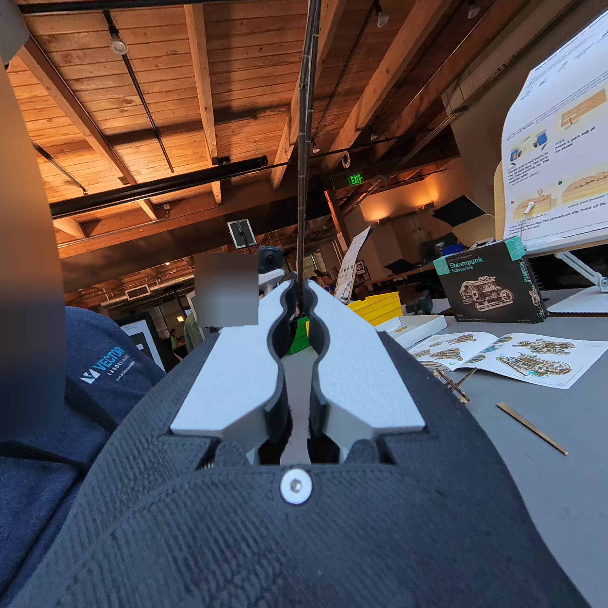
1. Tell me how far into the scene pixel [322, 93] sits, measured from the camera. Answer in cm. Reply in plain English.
369 centimetres from the camera.
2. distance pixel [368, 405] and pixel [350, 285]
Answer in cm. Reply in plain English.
143 centimetres
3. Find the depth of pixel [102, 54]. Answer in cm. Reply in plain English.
About 225 centimetres.
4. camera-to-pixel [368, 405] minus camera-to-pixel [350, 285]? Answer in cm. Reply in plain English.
Close to -140 centimetres.
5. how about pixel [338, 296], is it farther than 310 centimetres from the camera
No
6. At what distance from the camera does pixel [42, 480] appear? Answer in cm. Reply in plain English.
21 centimetres or so.
